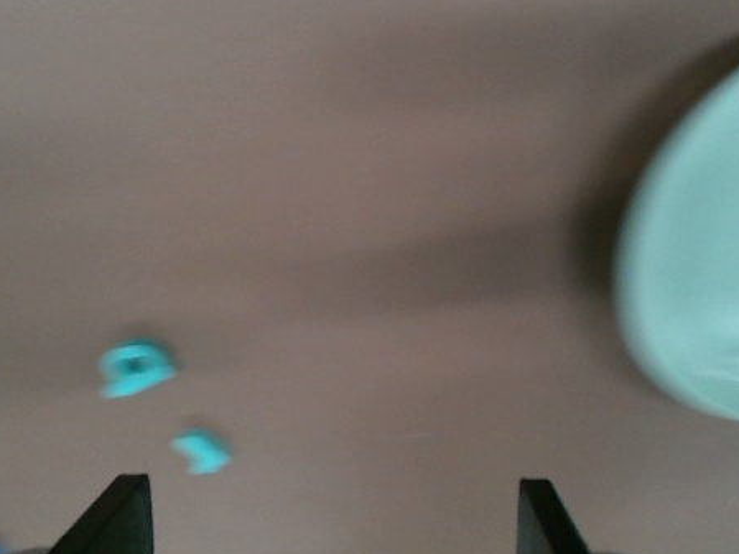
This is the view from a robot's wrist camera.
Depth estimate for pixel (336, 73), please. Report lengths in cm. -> Looks like 25.4 cm.
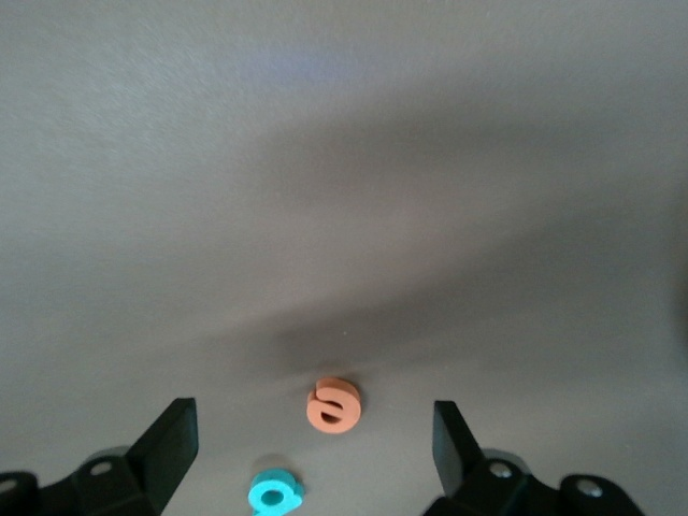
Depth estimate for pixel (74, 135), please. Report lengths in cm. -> Looks like 15.8 cm.
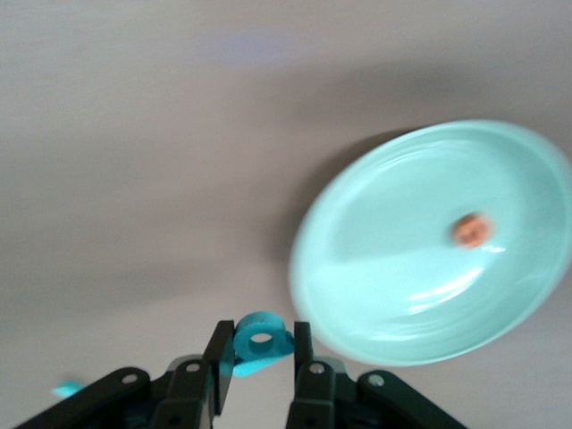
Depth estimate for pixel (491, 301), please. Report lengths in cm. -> Looks like 27.9 cm.
